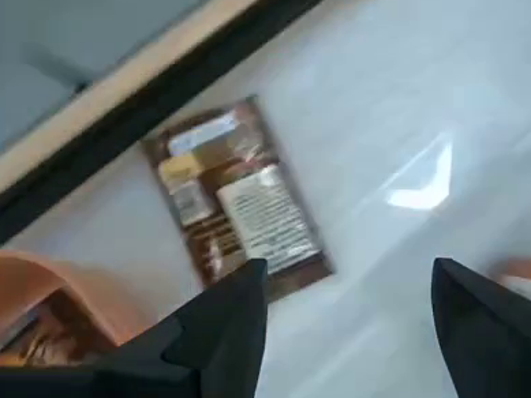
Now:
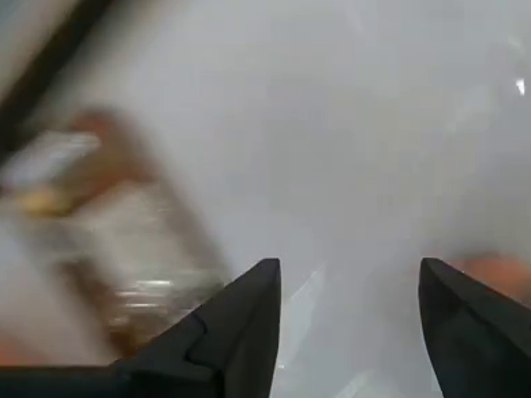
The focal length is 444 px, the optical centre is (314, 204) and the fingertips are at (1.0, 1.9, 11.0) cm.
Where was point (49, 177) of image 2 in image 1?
[190, 147]
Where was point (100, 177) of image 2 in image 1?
[231, 154]
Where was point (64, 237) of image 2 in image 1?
[191, 198]
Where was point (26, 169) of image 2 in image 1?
[174, 138]
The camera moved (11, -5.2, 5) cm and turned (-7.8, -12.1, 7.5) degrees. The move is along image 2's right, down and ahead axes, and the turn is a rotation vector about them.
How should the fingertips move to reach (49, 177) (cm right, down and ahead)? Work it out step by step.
In image 1: (190, 147)
Lens distortion: small
Without the rotation = (190, 147) rotated by (7.8, 12.1, -7.5) degrees = (275, 98)
Disparity in x = 275 − 49 = 226 px
Pixels from centre = 275 − 314 = -39 px
Depth = (focal length × move right − pixels from centre × move ahead) / disparity = (444 × 11 − (-39) × 5) / 226 = (4884 − (-195)) / 226 = 5079 / 226 = 22.5 cm
Right of the camera = (x − centre x) × depth / focal length = (49 − 314) × 22.5 / 444 = -13.4 cm
Down from the camera = (y − centre y) × depth / focal length = (177 − 204) × 22.5 / 444 = -1.4 cm
Offset = (right, down, depth) − fingertips = (-13.4, -1.4, 22.5) − (1.0, 1.9, 11.0) = (-14.4, -3.3, 11.5) cm
Between the fingers? no
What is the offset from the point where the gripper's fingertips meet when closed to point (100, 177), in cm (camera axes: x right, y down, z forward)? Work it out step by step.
In image 1: (231, 154)
Lens distortion: small
Without the rotation = (231, 154) rotated by (7.8, 12.1, -7.5) degrees = (315, 98)
Disparity in x = 315 − 100 = 215 px
Pixels from centre = 315 − 314 = 1 px
Depth = (focal length × move right − pixels from centre × move ahead) / disparity = (444 × 11 − 1 × 5) / 215 = (4884 − 5) / 215 = 4879 / 215 = 22.7 cm
Right of the camera = (x − centre x) × depth / focal length = (100 − 314) × 22.7 / 444 = -10.9 cm
Down from the camera = (y − centre y) × depth / focal length = (177 − 204) × 22.7 / 444 = -1.4 cm
Offset = (right, down, depth) − fingertips = (-10.9, -1.4, 22.7) − (1.0, 1.9, 11.0) = (-11.9, -3.3, 11.7) cm
Between the fingers? no
